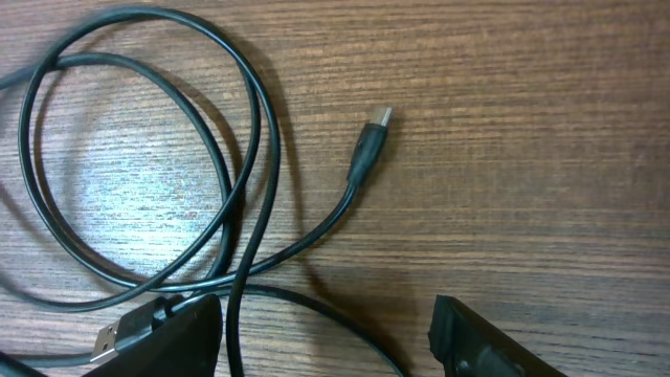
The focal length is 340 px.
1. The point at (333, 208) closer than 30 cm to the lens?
yes
